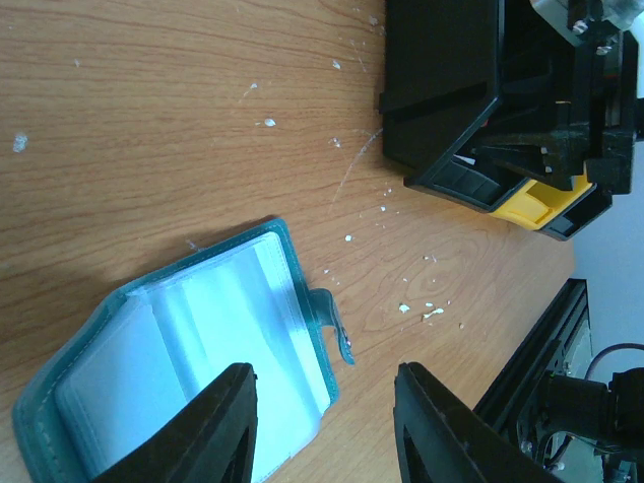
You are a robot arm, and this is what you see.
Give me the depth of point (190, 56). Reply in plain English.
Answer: Point (190, 56) sits about 16.4 cm away.
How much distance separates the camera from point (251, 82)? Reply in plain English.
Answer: About 18.6 cm from the camera.
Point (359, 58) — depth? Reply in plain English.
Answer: Somewhere near 24.8 cm.
